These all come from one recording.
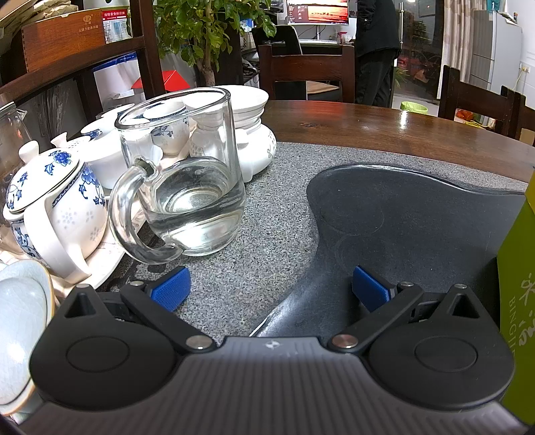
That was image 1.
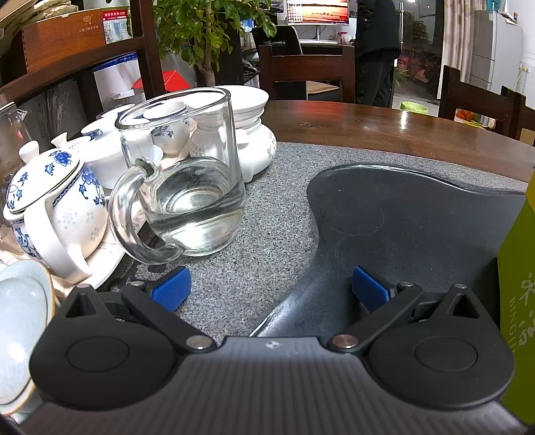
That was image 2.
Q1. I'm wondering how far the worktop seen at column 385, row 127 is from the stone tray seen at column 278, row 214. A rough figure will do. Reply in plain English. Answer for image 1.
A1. Measured point to point, the stone tray seen at column 278, row 214 and the worktop seen at column 385, row 127 are 259 mm apart.

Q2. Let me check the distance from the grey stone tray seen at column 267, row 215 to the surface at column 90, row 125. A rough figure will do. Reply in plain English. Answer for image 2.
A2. Taking depth into account, the grey stone tray seen at column 267, row 215 and the surface at column 90, row 125 are 310 mm apart.

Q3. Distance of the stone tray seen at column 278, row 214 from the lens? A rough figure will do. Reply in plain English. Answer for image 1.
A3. The depth of the stone tray seen at column 278, row 214 is 204 mm.

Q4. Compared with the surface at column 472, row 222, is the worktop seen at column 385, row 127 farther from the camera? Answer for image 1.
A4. yes

